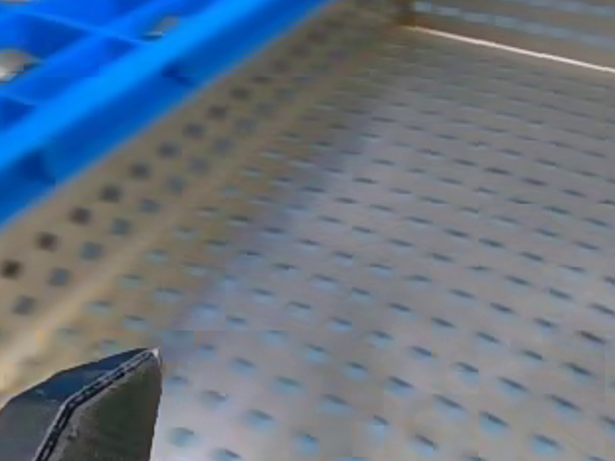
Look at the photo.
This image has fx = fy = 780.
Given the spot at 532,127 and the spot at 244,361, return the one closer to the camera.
spot at 244,361
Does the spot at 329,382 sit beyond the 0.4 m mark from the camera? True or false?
false
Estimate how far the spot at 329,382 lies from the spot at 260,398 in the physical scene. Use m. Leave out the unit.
0.023
